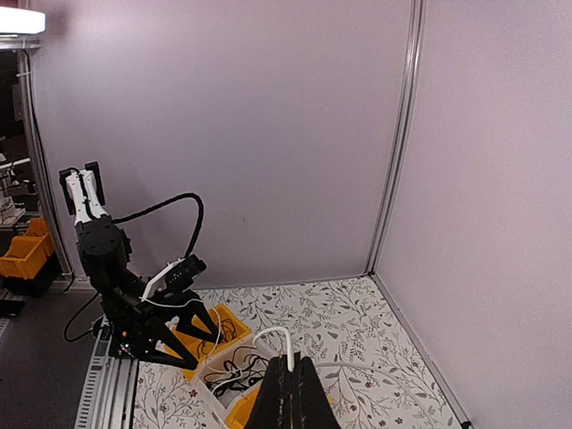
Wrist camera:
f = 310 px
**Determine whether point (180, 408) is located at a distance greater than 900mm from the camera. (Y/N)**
N

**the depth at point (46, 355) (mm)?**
Its depth is about 554mm.

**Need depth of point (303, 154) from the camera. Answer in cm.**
Depth: 81.2cm.

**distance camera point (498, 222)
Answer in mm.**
About 506mm.

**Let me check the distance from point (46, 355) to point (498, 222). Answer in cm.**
110.0cm or so.

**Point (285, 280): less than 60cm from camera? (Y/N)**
N

